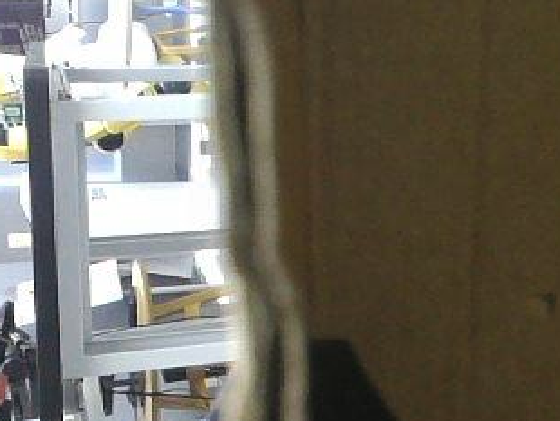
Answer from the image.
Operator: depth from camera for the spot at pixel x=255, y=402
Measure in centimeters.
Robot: 9.9 centimeters
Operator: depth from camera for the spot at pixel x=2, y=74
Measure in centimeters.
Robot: 420.8 centimeters
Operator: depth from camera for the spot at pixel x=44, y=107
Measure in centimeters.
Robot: 218.9 centimeters
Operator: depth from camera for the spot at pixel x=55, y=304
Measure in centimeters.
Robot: 221.5 centimeters
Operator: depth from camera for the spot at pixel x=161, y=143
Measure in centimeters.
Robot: 580.7 centimeters
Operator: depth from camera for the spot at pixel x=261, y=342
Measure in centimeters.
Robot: 11.7 centimeters
